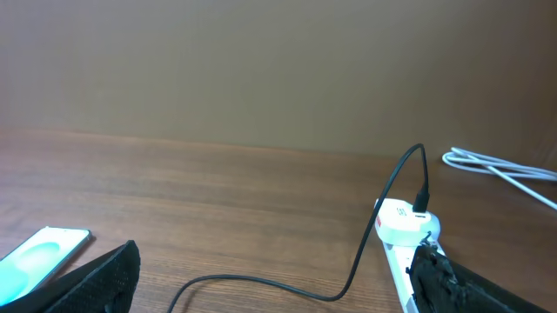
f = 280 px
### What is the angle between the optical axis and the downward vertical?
65 deg

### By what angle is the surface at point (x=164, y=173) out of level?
0 deg

